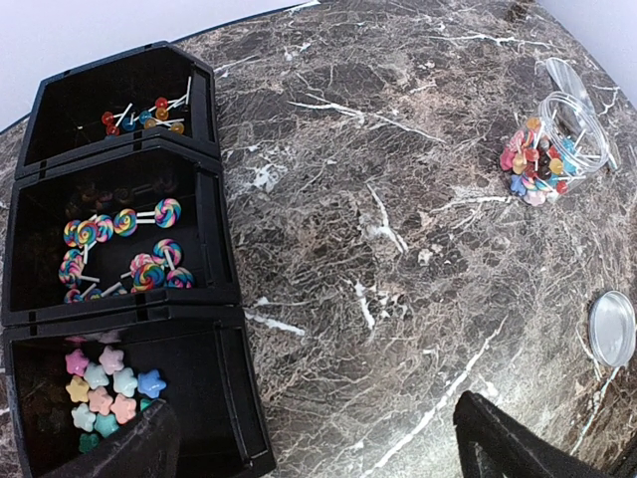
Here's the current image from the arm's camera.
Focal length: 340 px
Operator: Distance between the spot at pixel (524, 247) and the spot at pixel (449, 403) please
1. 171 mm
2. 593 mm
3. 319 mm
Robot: 1. 171 mm
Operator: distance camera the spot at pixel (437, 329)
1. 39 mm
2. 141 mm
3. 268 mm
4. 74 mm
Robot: 3. 268 mm
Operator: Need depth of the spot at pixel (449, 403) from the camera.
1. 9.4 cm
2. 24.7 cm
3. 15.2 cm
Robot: 2. 24.7 cm
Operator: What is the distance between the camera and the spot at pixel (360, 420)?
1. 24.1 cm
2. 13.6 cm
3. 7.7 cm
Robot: 1. 24.1 cm
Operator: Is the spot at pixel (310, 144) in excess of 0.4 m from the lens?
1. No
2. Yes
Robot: 1. No
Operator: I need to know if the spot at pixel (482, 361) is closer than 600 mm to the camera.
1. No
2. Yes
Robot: 2. Yes
